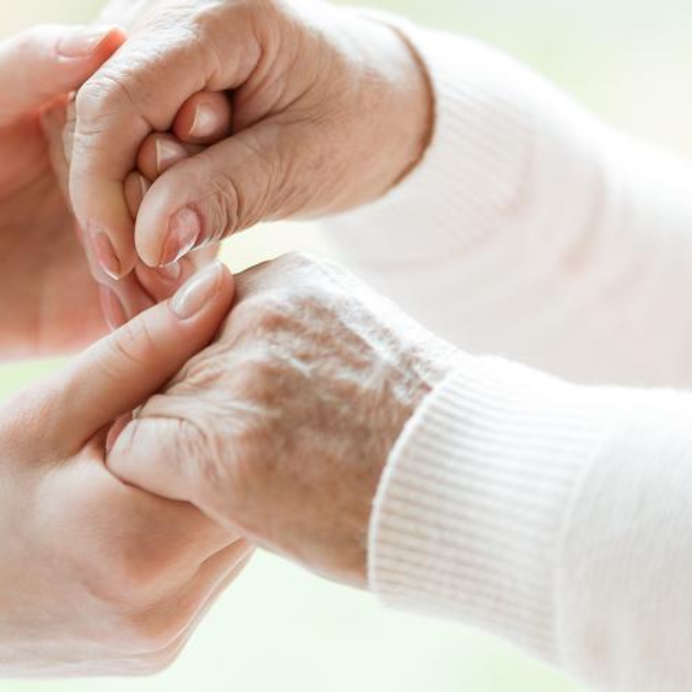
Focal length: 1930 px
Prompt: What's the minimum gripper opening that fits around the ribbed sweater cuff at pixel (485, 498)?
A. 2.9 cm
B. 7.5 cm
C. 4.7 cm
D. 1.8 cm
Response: B

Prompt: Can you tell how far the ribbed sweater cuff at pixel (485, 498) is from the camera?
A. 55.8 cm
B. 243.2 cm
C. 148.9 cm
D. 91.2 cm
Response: A

